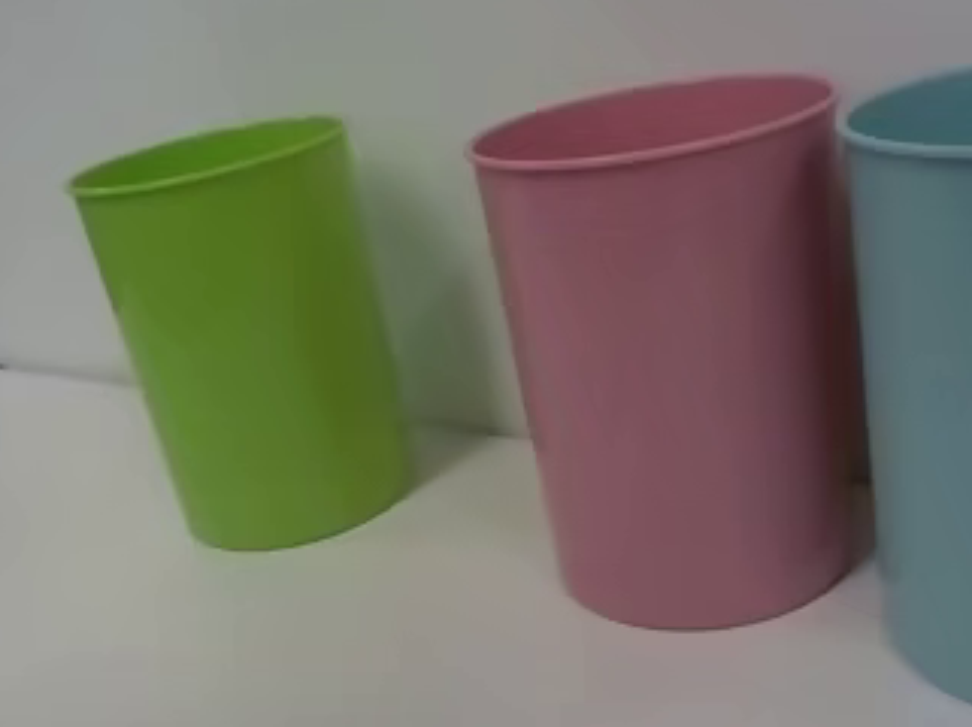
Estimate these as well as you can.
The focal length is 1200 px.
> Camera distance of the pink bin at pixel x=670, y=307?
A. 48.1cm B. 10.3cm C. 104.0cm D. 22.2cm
A
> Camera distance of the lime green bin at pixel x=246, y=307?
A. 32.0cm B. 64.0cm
B
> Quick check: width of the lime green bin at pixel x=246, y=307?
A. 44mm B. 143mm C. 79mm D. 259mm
B
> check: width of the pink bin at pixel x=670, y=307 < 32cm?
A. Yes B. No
A
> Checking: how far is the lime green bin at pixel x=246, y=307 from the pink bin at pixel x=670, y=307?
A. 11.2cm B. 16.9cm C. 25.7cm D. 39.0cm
C
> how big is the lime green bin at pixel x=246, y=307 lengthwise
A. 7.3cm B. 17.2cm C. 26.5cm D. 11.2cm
C
